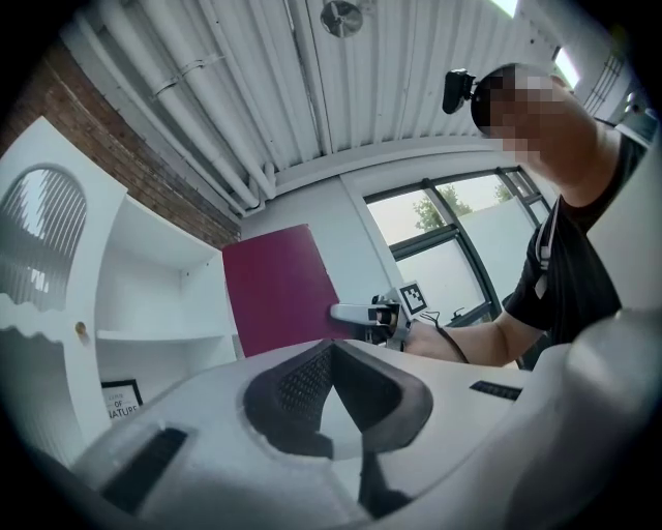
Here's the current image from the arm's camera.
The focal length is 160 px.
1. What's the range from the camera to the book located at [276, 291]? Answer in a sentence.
The image puts the book located at [276, 291] at a depth of 9.5 inches.
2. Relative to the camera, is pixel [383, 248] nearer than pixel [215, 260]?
No
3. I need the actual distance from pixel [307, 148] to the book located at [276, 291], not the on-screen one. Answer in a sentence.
A string stretched from pixel [307, 148] to the book located at [276, 291] would measure 59.6 inches.
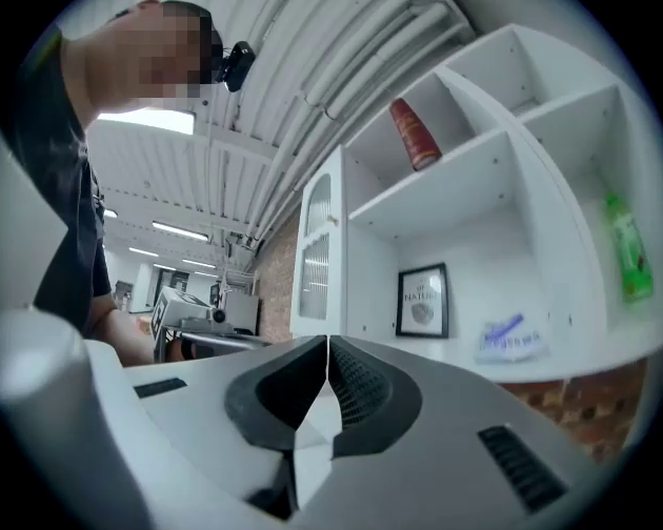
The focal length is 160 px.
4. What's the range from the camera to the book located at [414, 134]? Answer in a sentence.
The image puts the book located at [414, 134] at a depth of 9.7 inches.
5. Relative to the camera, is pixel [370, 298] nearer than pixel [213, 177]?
Yes
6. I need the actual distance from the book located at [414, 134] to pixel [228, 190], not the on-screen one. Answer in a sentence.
A string stretched from the book located at [414, 134] to pixel [228, 190] would measure 104.9 inches.
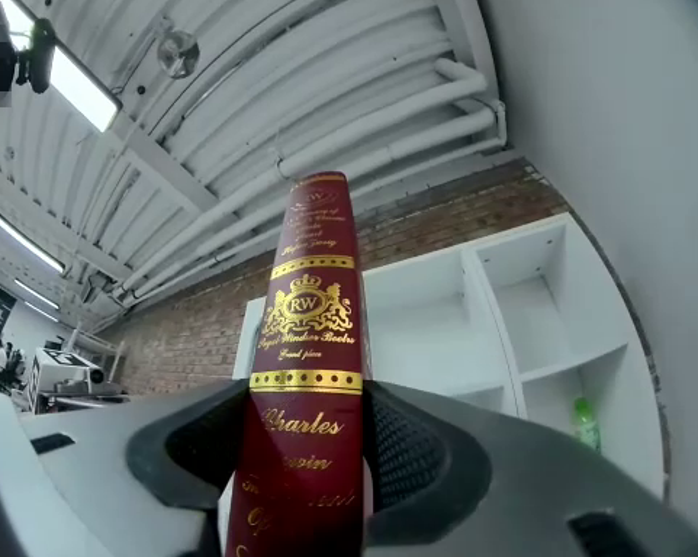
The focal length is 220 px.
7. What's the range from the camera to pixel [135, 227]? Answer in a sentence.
The image puts pixel [135, 227] at a depth of 60.0 inches.
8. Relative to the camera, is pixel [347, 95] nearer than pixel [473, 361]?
No
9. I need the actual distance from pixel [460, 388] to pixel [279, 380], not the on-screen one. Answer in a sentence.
A string stretched from pixel [460, 388] to pixel [279, 380] would measure 16.9 inches.
